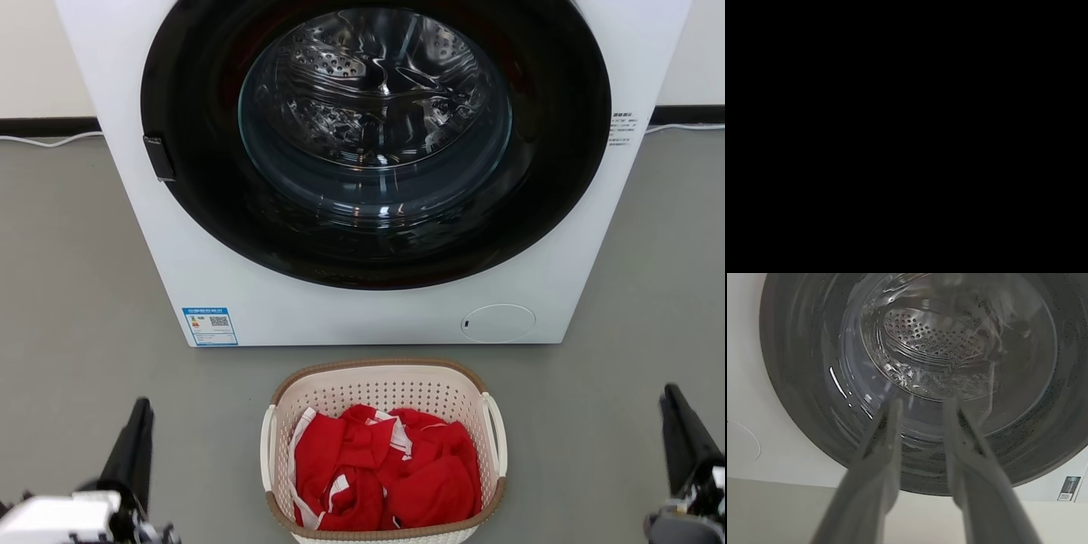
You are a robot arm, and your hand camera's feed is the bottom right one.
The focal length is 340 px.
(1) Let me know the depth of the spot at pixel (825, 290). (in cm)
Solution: Close to 46.1 cm.
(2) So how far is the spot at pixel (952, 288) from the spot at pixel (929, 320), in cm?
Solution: Estimated: 6.5 cm.
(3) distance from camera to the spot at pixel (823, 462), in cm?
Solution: It's roughly 68.4 cm from the lens.
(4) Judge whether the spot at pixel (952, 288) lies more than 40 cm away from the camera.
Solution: yes
